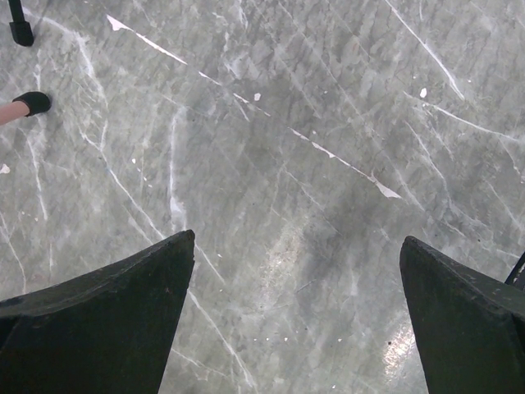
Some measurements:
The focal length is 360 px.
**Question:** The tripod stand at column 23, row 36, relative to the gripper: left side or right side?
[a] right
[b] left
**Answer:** b

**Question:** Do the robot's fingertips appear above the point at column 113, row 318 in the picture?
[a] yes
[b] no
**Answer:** a

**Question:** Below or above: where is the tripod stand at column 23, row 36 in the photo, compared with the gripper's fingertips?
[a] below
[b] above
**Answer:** b

